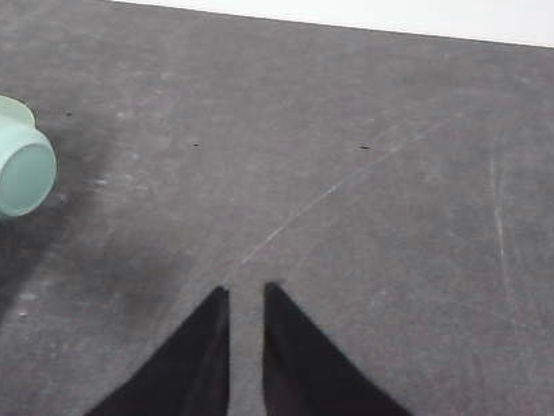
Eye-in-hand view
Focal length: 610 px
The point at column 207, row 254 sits 339 millimetres from the camera.
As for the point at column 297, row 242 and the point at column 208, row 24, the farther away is the point at column 208, row 24.
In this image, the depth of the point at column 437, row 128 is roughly 503 millimetres.
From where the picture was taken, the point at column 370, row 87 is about 563 millimetres away.
